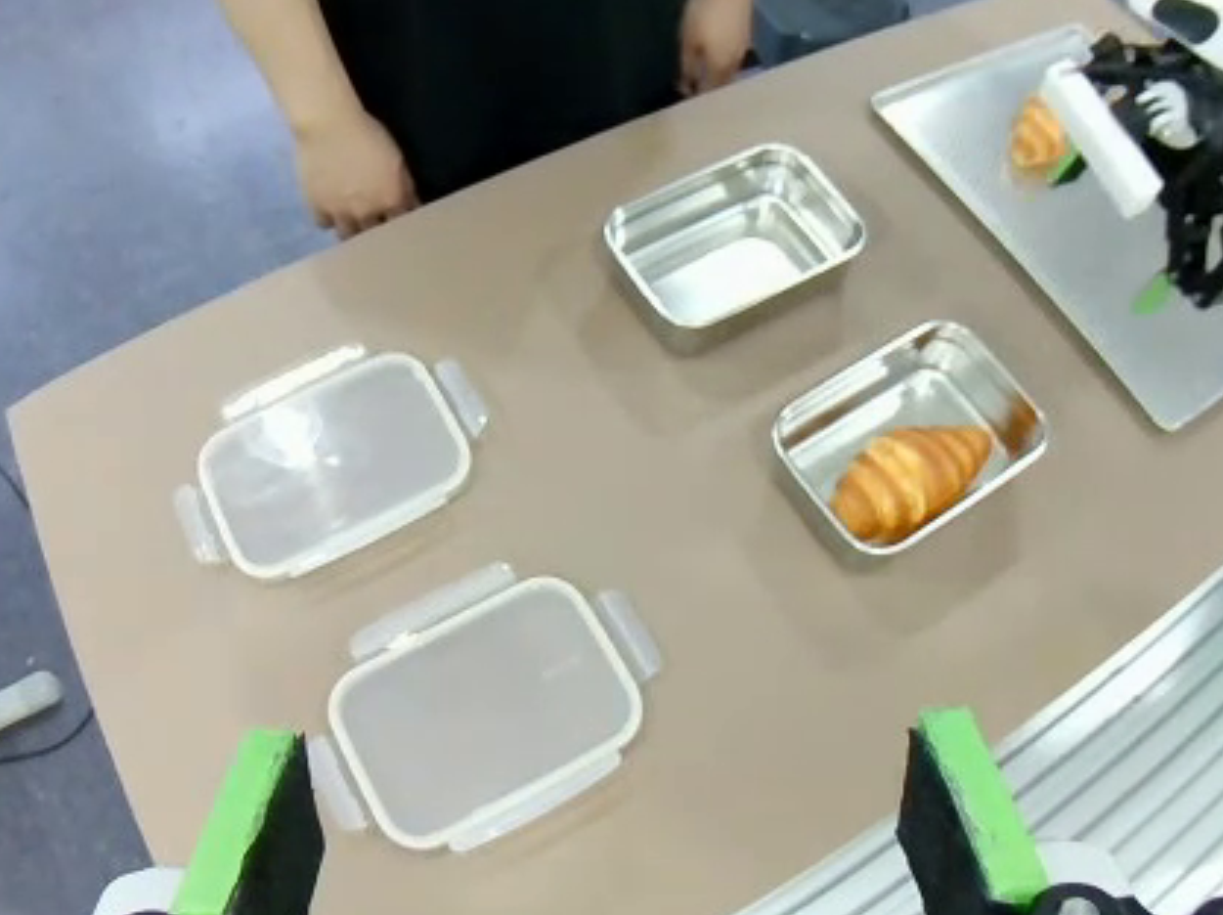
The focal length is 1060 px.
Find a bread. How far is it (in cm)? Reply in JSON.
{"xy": [916, 473], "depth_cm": 70.9}
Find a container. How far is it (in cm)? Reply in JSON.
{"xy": [752, 233], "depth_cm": 86.6}
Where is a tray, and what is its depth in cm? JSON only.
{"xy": [1183, 356], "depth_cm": 81.6}
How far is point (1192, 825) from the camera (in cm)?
76.5
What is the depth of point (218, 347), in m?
0.80
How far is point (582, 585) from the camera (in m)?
0.72
